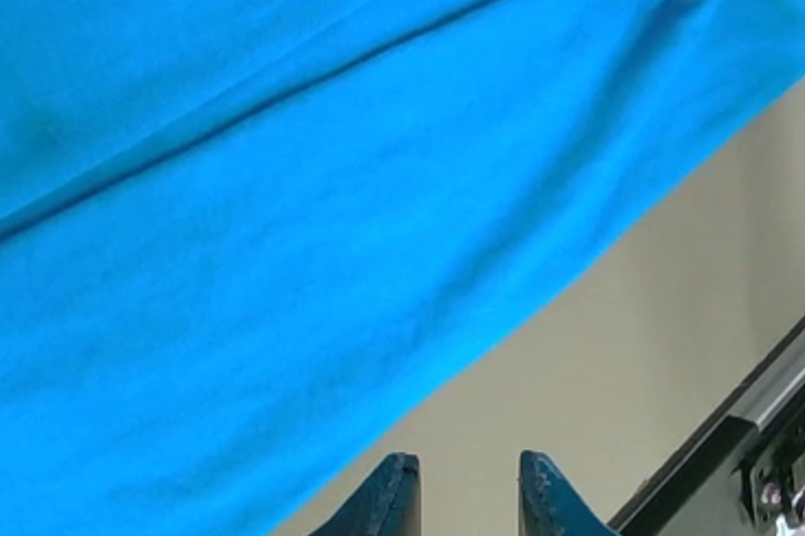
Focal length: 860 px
**Question:** Would the hand remain short of the blue cloth located at [168, 151] following a 0.07 m forward move along its axis? Format: JSON
**Answer:** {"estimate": true}

**Question:** Does the blue cloth located at [168, 151] lie on the left-hand or right-hand side of the gripper? Format: JSON
**Answer:** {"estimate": "left"}

